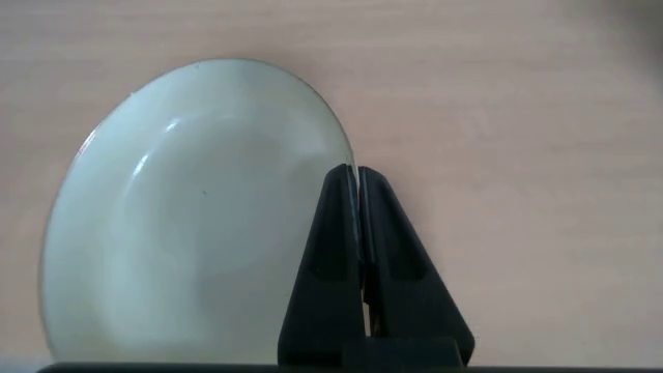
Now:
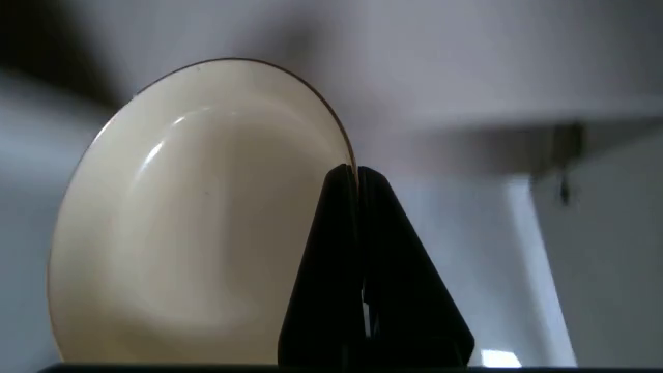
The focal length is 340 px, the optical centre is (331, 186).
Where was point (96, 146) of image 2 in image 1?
moved
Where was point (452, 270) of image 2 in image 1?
out of view
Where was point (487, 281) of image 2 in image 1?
out of view
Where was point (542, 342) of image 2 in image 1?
out of view
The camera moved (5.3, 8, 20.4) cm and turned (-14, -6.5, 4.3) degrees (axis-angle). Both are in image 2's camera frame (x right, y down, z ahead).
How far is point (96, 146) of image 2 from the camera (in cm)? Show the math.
Same point in image 1: it moved, so can't triangulate
Estimated depth ≈ 17.8 cm
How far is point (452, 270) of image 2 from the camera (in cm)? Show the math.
Same point in image 1: out of view, so can't triangulate
Estimated depth ≈ 62.3 cm
